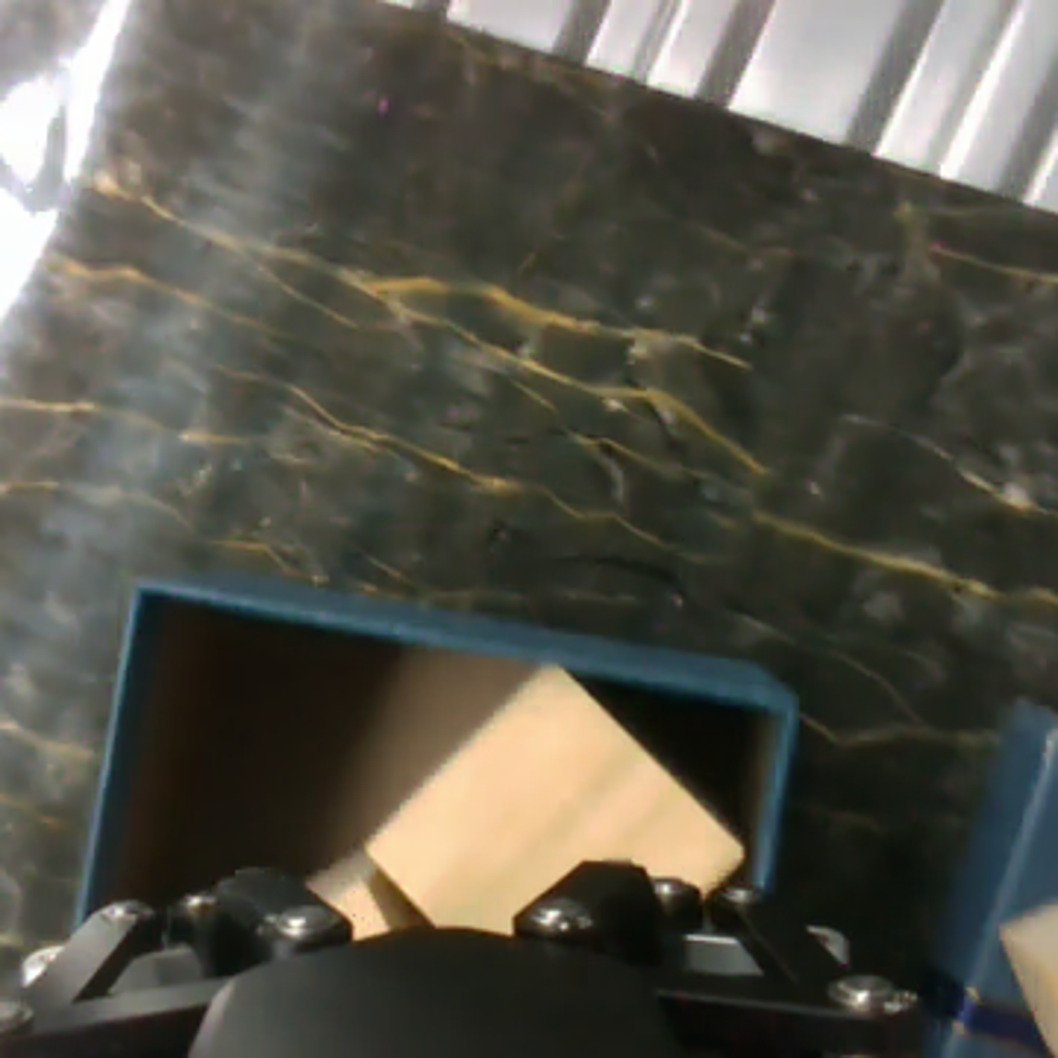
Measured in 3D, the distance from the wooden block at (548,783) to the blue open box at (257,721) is 0.09 meters.
